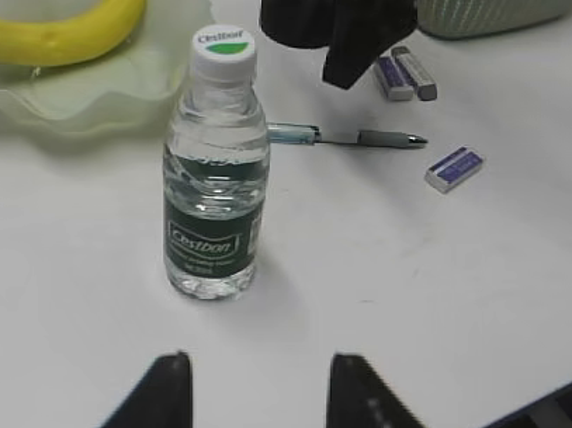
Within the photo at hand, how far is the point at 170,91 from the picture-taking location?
1.621 feet

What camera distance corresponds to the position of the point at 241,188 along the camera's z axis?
362mm

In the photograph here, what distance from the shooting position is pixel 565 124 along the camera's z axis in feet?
1.938

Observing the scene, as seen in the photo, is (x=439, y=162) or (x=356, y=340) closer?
(x=356, y=340)

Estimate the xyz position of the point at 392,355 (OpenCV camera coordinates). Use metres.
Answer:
(0.064, 0.085, 0.419)

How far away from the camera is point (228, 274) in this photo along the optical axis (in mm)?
411

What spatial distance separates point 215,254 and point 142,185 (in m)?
0.124

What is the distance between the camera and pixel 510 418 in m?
0.406

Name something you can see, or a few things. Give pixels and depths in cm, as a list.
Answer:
- bottle [212,176]: 35.3 cm

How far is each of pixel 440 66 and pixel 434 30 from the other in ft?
0.146

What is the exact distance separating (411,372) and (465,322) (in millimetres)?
55

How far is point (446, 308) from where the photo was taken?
44.8cm

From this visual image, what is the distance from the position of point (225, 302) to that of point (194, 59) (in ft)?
0.549

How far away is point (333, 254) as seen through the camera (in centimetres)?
46.7

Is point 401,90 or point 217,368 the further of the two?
point 401,90

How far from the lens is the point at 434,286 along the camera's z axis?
459 millimetres

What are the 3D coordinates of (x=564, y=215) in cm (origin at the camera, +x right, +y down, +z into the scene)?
(20.1, 0.1, 51.7)

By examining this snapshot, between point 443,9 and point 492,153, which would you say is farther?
point 443,9
